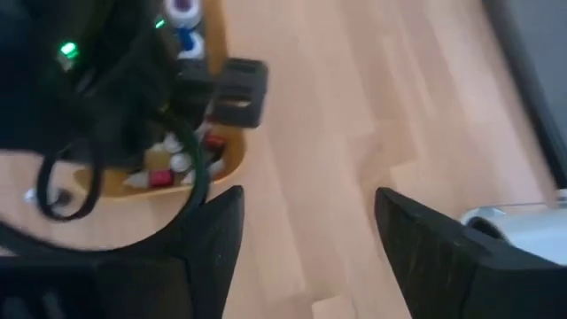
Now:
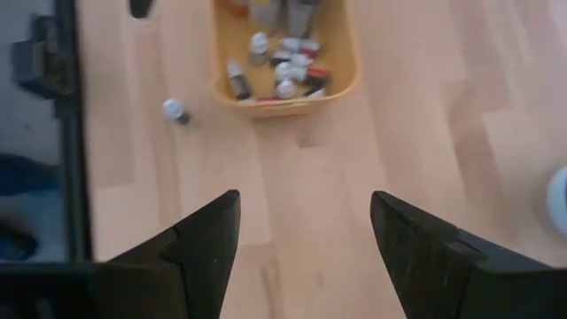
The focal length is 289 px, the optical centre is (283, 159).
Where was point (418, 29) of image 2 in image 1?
[325, 83]
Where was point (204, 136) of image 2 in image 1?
[87, 218]
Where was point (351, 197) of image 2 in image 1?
[259, 270]
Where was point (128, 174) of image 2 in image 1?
out of view
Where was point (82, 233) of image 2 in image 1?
out of view
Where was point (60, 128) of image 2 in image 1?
out of view
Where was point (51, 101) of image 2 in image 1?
out of view
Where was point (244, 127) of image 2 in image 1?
[137, 202]
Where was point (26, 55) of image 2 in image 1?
out of view
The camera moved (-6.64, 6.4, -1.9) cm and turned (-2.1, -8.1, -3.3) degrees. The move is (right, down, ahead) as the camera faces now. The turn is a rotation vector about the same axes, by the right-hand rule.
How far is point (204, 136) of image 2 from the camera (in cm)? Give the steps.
Same point in image 1: (87, 218)
Lens distortion: small
With the camera's turn undone = (87, 218) rotated by (2.1, 8.1, 3.3) degrees = (140, 194)
Parallax in x = 140 − 204 = -64 px
Pixels from centre = 140 − 283 = -143 px
Depth = (focal length × move right − pixels from centre × move ahead) ÷ parallax = (289 × (-6.64) − (-143) × (-1.9)) ÷ (-64) = (-1918.96 − 271.7) ÷ (-64) = -2190.66 ÷ (-64) = 34.2 cm
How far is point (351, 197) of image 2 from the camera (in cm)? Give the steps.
Same point in image 1: (259, 270)
Lens distortion: small
With the camera's turn undone = (259, 270) rotated by (2.1, 8.1, 3.3) degrees = (294, 257)
Parallax in y = 257 − 197 = 60 px
Pixels from centre = 257 − 159 = 98 px
Depth = (focal length × move down − pixels from centre × move ahead) ÷ parallax = (289 × 6.4 − 98 × (-1.9)) ÷ 60 = (1849.6 − (-186.2)) ÷ 60 = 2035.8 ÷ 60 = 33.9 cm
